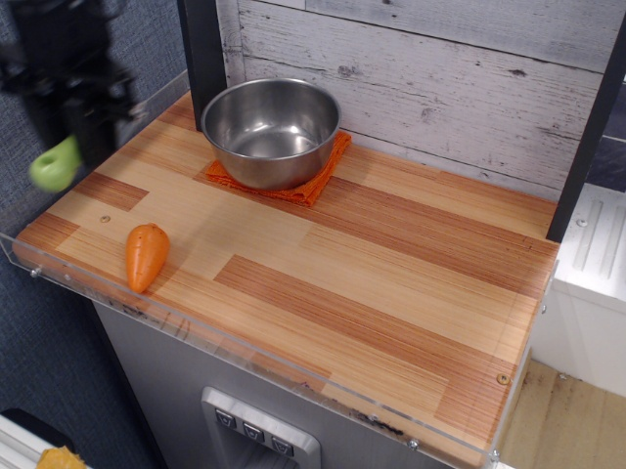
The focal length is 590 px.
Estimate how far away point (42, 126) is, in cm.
36.2
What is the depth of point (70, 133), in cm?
38.4
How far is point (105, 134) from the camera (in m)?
0.374
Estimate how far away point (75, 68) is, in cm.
33.5
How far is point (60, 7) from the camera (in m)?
0.314
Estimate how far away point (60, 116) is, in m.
0.371
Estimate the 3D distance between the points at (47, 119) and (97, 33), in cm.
6.1
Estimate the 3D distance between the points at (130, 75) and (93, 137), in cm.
4.8
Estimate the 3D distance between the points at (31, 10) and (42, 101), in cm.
5.8
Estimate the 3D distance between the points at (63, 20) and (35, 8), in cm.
1.5
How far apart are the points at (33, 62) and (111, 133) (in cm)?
6.2
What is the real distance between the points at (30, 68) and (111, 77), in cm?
5.1
